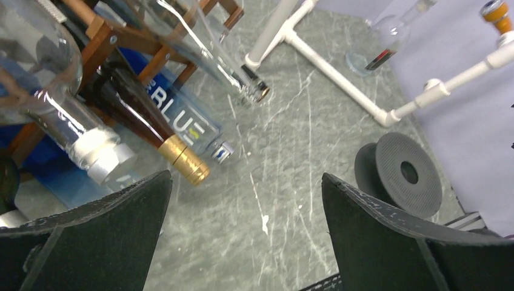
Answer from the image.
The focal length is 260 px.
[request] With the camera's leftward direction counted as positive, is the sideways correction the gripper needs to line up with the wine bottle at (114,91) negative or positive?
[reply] positive
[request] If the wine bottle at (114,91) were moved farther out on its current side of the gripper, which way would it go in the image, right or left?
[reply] left
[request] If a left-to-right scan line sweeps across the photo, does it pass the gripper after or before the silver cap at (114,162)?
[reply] after
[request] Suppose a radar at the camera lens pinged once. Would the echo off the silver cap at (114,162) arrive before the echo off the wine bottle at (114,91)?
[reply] yes
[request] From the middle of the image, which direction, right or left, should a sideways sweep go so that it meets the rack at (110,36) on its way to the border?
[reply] left
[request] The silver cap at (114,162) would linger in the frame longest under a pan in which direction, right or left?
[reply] left
